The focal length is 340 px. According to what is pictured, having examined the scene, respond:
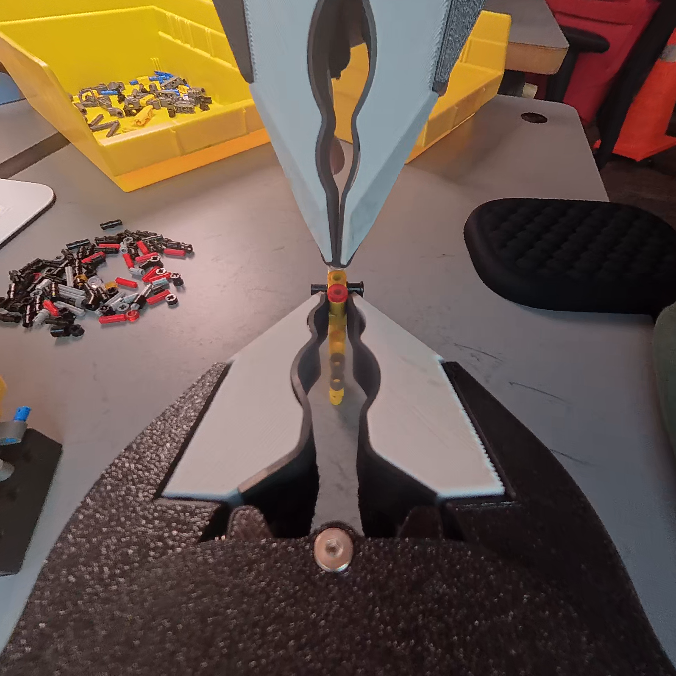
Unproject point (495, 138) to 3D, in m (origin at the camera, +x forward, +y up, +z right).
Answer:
(0.427, 0.255, 0.201)

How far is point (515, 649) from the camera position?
43 millimetres

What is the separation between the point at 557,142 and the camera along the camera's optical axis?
1.400 ft

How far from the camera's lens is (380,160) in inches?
4.44

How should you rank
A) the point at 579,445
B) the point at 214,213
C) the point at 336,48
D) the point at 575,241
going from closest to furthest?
1. the point at 336,48
2. the point at 579,445
3. the point at 575,241
4. the point at 214,213

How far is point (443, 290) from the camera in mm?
263

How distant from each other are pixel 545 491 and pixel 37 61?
1.257 ft

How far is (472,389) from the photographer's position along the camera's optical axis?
88 millimetres

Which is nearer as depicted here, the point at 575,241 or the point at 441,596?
the point at 441,596

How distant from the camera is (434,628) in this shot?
45 millimetres

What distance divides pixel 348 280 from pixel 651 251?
0.24m

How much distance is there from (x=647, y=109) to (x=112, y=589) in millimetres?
2640

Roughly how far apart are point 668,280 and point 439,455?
0.959 ft

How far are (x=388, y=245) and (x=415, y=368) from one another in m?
0.22

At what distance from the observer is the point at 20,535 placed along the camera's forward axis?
5.98 inches

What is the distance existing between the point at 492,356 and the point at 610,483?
0.296ft

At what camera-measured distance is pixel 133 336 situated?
0.23 meters

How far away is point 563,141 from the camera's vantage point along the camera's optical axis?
0.43 m

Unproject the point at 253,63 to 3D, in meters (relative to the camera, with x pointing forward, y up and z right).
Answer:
(0.105, 0.086, -0.026)

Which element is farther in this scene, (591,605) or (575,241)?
(575,241)

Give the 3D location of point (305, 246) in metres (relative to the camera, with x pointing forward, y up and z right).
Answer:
(0.290, 0.079, -0.027)

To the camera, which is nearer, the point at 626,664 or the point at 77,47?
the point at 626,664

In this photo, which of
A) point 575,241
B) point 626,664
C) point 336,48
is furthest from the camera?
point 575,241
